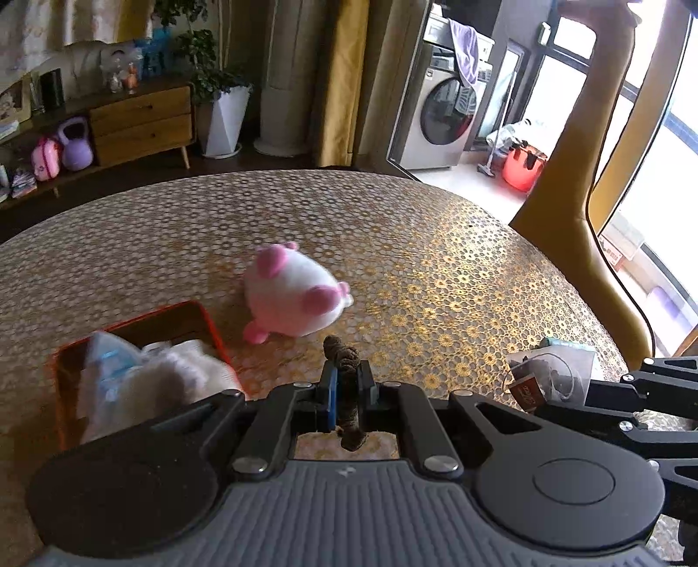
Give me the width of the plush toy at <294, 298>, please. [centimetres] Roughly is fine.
I'd say 10 cm.
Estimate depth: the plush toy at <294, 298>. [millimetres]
Estimated at 326 mm.
